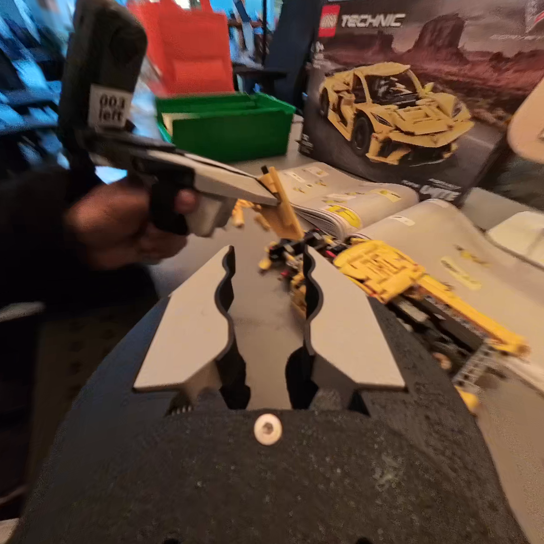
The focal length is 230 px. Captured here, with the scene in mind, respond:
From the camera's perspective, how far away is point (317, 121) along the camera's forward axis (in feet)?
1.723

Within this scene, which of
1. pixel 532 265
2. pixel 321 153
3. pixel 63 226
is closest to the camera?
pixel 63 226

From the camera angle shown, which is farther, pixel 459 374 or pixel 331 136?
pixel 331 136

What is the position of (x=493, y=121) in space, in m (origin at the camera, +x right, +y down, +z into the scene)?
(0.317, -0.216, 0.327)

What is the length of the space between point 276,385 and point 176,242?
6.66 inches

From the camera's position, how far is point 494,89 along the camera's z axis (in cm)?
31.4

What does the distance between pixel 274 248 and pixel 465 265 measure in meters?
0.257

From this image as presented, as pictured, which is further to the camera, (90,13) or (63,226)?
(63,226)

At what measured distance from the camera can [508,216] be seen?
1.334 ft

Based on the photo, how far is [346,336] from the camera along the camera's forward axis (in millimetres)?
76

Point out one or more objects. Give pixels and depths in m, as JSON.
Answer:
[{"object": "green bin", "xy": [226, 129], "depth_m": 0.483}, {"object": "open instruction booklet", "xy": [338, 191], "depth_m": 0.441}]

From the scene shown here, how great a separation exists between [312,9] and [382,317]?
4.870ft

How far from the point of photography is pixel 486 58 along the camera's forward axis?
30.9 centimetres

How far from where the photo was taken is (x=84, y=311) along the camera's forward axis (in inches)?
8.60

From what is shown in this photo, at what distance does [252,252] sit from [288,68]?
1256 millimetres

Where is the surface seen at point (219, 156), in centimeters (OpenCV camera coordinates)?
(-11.9, -26.3, 52.1)

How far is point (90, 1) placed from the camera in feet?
0.479

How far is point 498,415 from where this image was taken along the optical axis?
0.186 meters
